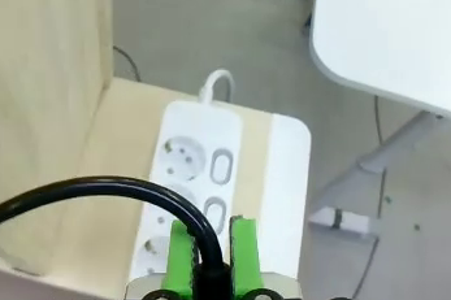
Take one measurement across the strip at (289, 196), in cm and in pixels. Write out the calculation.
Actual size ≈ 4.0 cm
Opposite edges: (263, 194), (306, 198)
Apparent size = √((306 - 263)² + (198 - 194)²) = 43 px
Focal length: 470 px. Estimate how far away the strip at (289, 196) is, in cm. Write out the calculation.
Distance from the camera = focal length × actual size / apparent size = 470 × 4.0 / 43 = 43.7 cm
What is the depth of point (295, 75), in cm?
161.8
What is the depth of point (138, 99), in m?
0.44
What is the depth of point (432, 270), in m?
1.39
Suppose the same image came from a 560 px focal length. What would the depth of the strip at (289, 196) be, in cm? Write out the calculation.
Distance from the camera = focal length × actual size / apparent size = 560 × 4.0 / 43 = 52.1 cm
